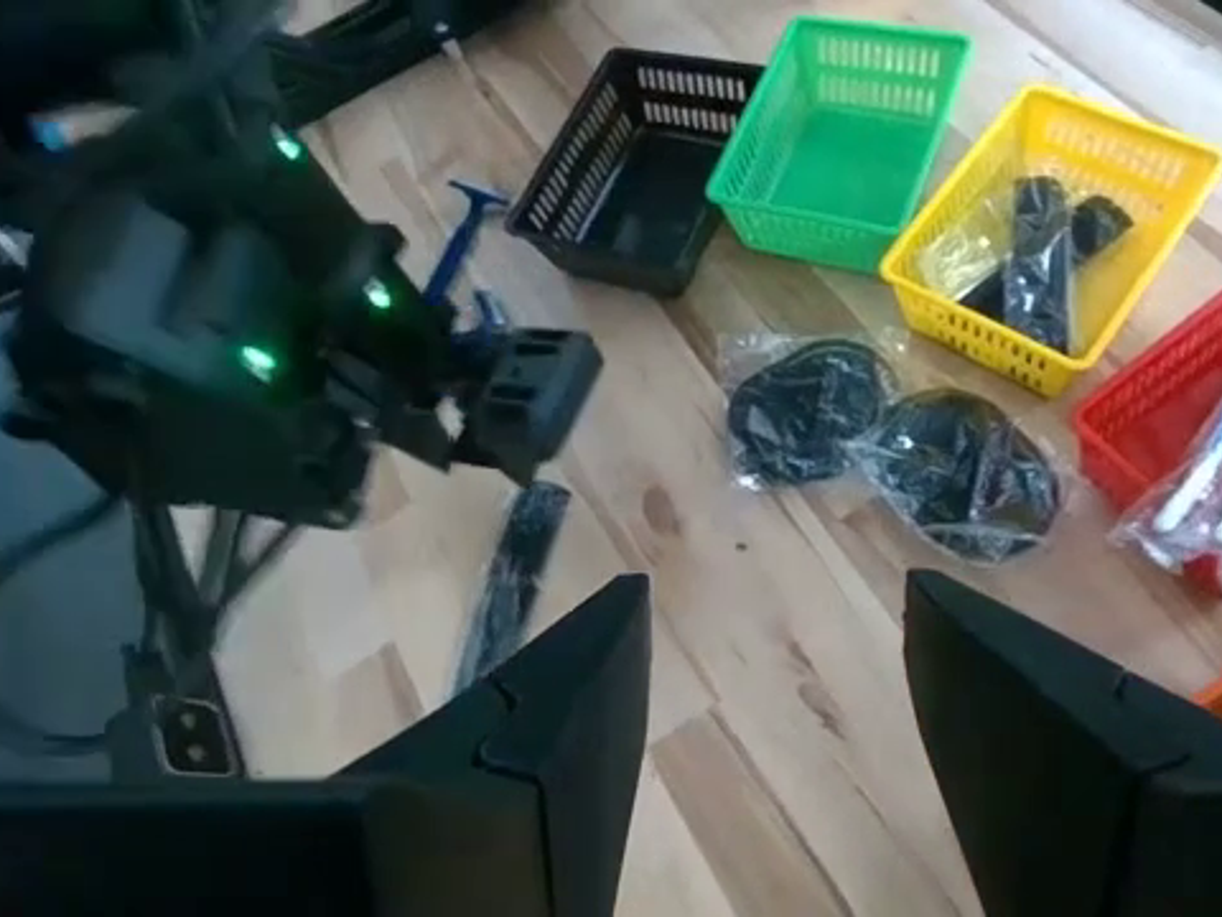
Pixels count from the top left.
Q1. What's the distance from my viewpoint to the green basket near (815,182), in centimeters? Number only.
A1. 52.1

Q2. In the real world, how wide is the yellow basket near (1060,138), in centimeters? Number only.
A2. 11.9

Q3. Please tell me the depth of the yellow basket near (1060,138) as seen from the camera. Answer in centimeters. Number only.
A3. 45.8

